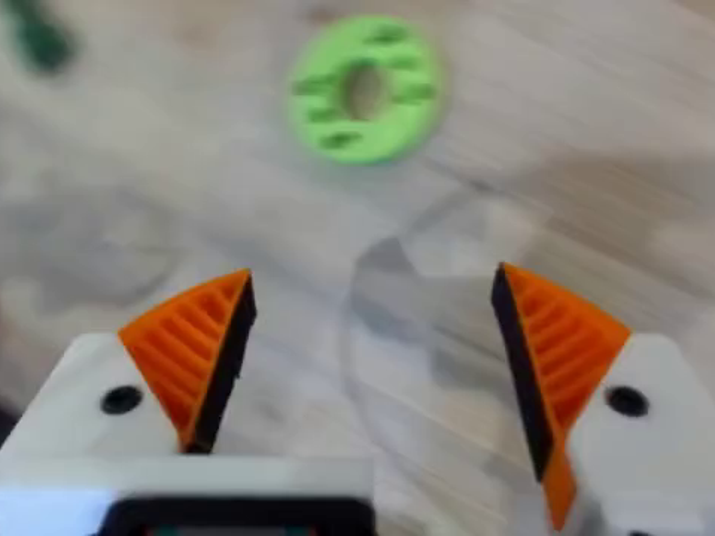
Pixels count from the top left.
The z-distance from the camera to the point at (99,243) is 41 centimeters.
The z-distance from the camera to the point at (17,151) is 41 centimeters.
The z-distance from the camera to the point at (8,390) is 44 centimeters.
The z-distance from the camera to the point at (106,158) is 40 centimeters.
The z-distance from the camera to the point at (662,104) is 31 centimeters.
The z-distance from the camera to the point at (343,399) is 38 centimeters.
